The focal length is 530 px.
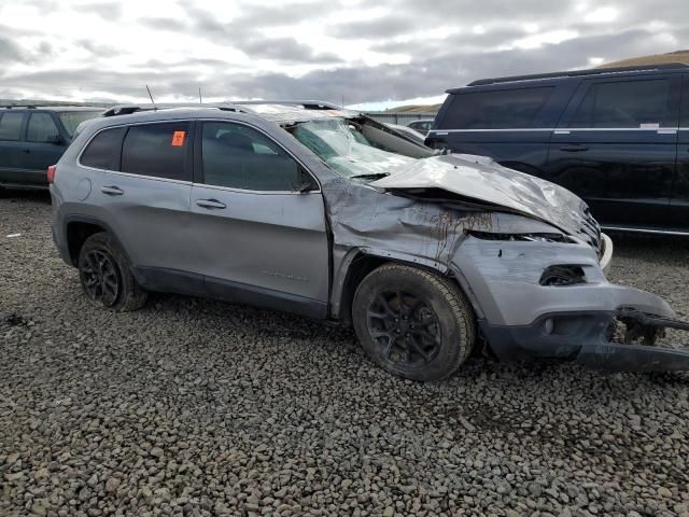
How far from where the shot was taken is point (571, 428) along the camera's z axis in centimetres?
274

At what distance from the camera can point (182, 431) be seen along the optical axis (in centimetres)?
278

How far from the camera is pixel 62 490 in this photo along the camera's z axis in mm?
2381

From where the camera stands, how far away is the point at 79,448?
105 inches

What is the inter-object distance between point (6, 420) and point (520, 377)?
2951 mm

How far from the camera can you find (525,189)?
3.43 meters

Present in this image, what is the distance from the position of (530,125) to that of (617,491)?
4.52m

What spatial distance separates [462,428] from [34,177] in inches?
372

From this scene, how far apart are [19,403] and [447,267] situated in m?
2.58

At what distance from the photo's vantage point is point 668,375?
3.17 metres

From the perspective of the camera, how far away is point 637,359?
2.75 metres

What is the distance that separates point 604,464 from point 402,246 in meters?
1.47

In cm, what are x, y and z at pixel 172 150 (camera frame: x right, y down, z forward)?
(-126, -79, 388)

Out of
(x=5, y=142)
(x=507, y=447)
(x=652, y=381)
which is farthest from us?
(x=5, y=142)

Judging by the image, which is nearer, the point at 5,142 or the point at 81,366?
the point at 81,366

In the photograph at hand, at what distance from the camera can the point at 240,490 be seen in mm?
2357

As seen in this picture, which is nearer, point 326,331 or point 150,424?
point 150,424

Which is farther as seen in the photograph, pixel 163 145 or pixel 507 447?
pixel 163 145

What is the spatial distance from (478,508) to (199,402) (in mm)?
1632

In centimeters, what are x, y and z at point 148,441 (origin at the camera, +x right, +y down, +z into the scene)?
(-100, 93, 271)

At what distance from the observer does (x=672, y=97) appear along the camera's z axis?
5.29 metres

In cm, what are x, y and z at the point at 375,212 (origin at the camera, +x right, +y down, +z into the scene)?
(18, -27, 310)

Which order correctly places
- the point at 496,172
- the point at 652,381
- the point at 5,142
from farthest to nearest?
the point at 5,142
the point at 496,172
the point at 652,381
